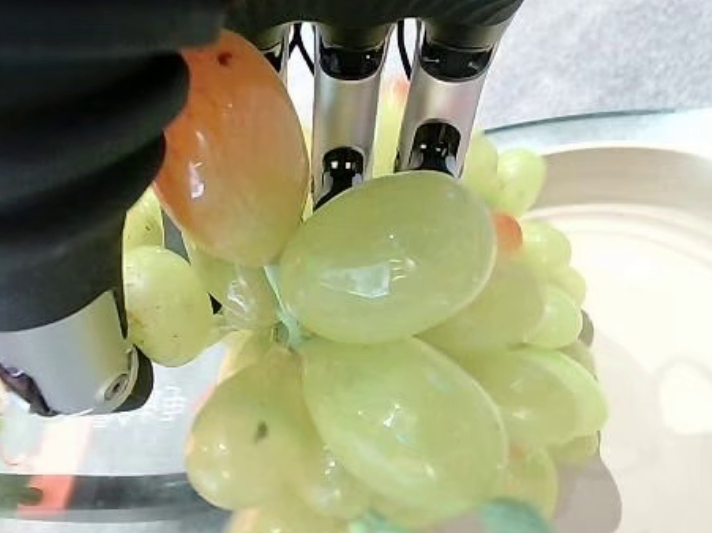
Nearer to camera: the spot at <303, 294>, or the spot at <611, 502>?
Going with the spot at <303, 294>.
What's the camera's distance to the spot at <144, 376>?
Somewhere near 10.1 cm.
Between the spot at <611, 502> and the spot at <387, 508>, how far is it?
About 10.0 cm apart.
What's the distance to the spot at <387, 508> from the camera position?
It's 9.9 cm away.
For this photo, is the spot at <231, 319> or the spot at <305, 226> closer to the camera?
Looks like the spot at <305, 226>.
